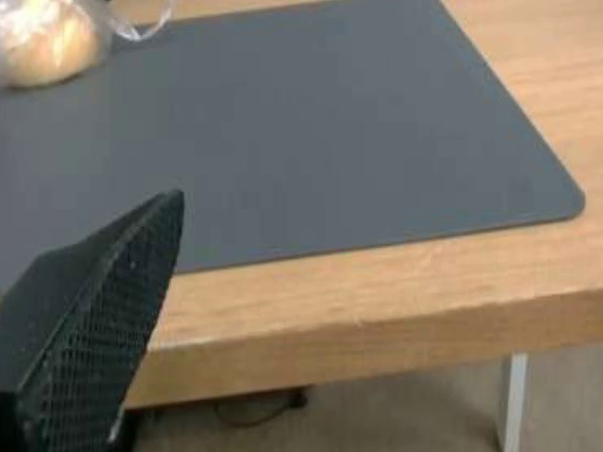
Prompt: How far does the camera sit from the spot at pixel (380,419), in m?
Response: 1.144 meters.

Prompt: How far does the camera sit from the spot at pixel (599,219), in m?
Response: 0.212 meters.

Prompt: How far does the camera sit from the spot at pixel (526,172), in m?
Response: 0.247 meters.

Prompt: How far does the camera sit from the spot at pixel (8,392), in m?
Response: 0.070 meters.

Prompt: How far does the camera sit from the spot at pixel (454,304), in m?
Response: 0.191 meters.

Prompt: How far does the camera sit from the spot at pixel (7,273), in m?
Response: 0.253 meters.

